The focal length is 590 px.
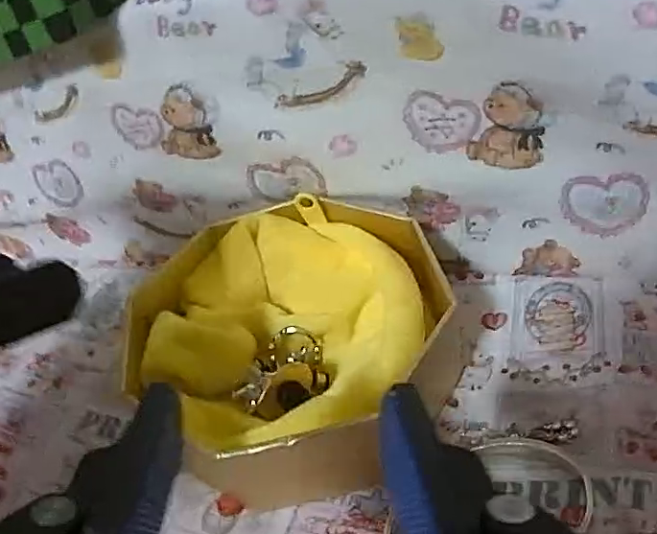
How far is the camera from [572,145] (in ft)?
0.64

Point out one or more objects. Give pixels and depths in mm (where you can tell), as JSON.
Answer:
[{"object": "octagonal cardboard box", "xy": [354, 454], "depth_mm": 174}, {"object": "thin bangle", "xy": [551, 474]}]

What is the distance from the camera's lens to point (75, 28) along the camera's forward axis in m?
0.20

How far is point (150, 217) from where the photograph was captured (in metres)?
0.29

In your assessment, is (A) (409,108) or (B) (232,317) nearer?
(A) (409,108)

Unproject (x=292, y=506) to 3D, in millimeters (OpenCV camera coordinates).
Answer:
(-11, 82, 188)

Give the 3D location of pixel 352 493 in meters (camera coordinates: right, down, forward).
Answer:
(0.009, 0.076, 0.188)

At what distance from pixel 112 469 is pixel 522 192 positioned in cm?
18.1

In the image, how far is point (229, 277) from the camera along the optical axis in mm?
243

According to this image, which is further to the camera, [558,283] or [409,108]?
[558,283]

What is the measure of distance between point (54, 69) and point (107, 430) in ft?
0.54

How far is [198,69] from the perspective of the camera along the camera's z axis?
219 mm

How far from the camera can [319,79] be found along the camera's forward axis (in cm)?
21.0

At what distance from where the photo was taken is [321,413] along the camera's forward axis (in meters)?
0.18

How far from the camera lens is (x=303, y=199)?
24.8 centimetres

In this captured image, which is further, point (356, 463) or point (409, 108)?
point (409, 108)

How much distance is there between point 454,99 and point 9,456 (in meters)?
0.24

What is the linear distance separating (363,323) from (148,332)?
0.09 meters
